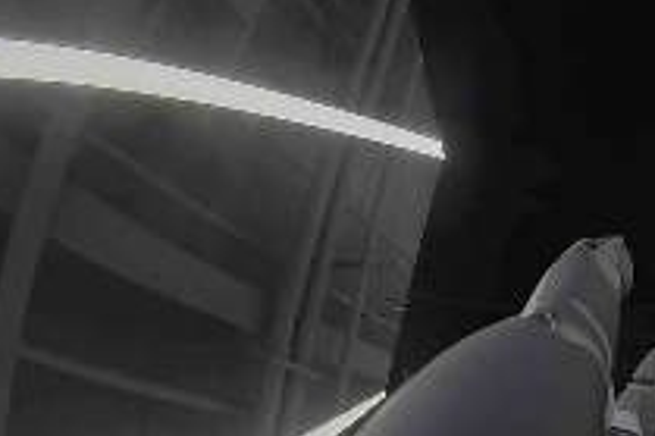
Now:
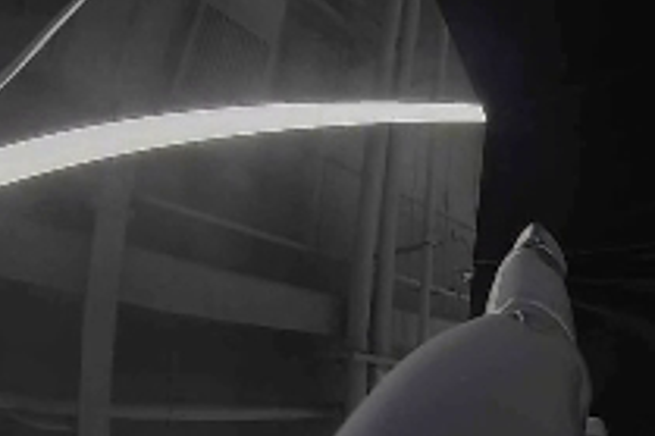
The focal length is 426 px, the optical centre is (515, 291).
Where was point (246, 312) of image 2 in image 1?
[172, 284]
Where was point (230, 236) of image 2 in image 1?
[170, 203]
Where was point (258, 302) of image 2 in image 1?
[186, 278]
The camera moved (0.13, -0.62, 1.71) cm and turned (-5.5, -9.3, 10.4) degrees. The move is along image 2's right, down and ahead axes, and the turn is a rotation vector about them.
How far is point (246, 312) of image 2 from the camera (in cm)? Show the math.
Same point in image 1: (172, 284)
Lens distortion: too large to triangulate
Estimated depth ≈ 180.6 cm
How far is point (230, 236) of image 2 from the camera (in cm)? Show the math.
Same point in image 1: (170, 203)
Lens distortion: too large to triangulate
Estimated depth ≈ 192.2 cm
